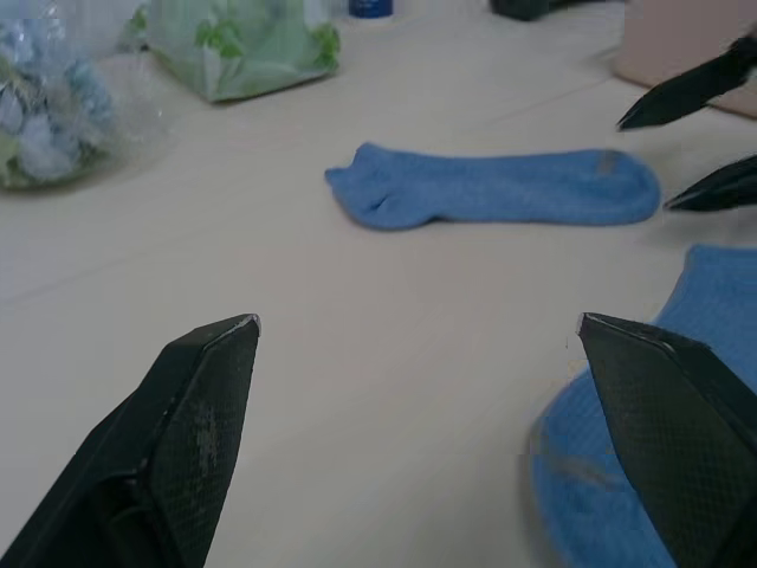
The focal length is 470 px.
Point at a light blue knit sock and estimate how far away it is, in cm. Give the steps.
Pixel: (390, 189)
Opposite edges: (331, 185), (659, 193)
Size in pixels = sqrt((659 - 331)**2 + (193 - 185)**2) = 328 px
True size ~ 21.1 cm
Depth = focal length * true size / size in pixels = 470 * 21.1 / 328 = 30.2 cm
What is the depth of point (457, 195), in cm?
30.1
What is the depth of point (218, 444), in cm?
7.4
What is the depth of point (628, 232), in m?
0.279
